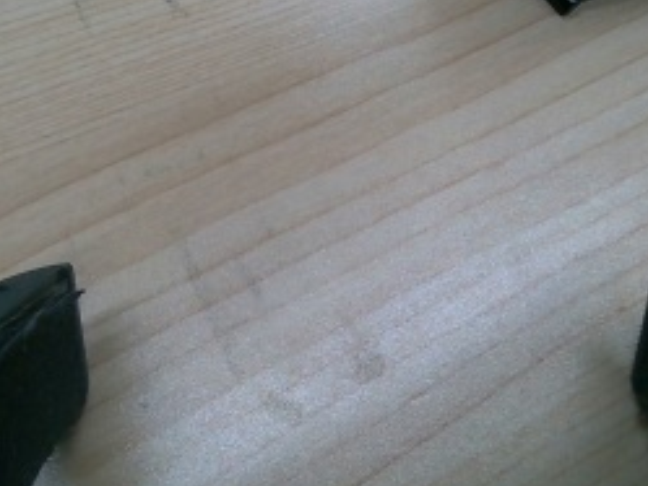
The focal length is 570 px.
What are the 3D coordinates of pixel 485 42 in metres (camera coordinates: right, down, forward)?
(0.037, -0.047, 0.134)

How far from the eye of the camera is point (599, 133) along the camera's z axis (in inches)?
4.87

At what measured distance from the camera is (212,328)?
10.3 centimetres

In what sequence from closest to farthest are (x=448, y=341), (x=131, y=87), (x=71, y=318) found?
(x=71, y=318), (x=448, y=341), (x=131, y=87)

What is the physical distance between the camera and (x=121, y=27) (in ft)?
0.438

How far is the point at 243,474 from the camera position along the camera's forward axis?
92mm

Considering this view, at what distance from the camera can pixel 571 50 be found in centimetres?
13.4

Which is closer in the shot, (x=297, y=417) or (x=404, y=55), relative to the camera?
(x=297, y=417)

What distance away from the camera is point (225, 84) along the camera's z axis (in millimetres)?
127

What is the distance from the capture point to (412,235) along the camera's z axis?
0.112m

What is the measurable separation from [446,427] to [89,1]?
12.7 cm

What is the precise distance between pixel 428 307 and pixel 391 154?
0.112 feet

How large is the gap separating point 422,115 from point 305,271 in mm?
45

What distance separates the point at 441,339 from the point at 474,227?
2.4 cm

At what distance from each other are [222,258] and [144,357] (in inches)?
0.92

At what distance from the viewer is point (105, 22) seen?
0.440 ft

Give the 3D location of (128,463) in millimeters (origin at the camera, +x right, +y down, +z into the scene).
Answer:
(-33, 37, 92)

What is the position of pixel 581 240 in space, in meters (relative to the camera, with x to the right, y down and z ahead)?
(0.050, 0.000, 0.113)

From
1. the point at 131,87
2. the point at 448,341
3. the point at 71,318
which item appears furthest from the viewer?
the point at 131,87

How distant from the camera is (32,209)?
11.2cm

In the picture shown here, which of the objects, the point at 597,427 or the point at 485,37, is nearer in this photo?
the point at 597,427

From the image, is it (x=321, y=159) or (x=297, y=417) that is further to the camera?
(x=321, y=159)
